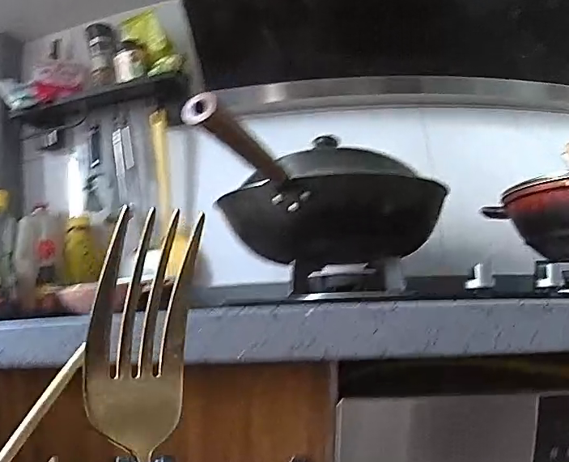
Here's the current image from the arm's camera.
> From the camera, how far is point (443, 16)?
91.5 centimetres or so.
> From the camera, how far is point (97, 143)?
102.7 centimetres or so.
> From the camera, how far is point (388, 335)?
40.3 centimetres or so.
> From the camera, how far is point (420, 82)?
97.9 centimetres or so.
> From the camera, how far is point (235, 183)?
104.8 centimetres or so.
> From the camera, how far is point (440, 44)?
93.9 centimetres or so.
